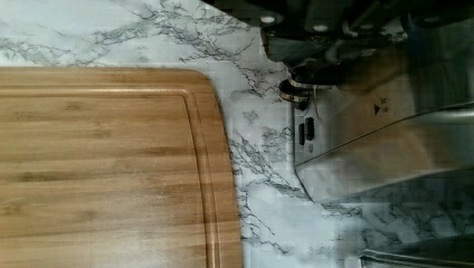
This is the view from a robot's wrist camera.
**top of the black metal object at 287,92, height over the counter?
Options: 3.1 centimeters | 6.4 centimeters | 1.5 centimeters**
6.4 centimeters

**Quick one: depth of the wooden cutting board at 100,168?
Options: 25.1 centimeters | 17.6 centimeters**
25.1 centimeters

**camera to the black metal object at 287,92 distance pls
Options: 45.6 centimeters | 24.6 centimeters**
24.6 centimeters

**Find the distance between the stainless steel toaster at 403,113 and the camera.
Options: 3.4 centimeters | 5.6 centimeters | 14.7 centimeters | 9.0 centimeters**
14.7 centimeters

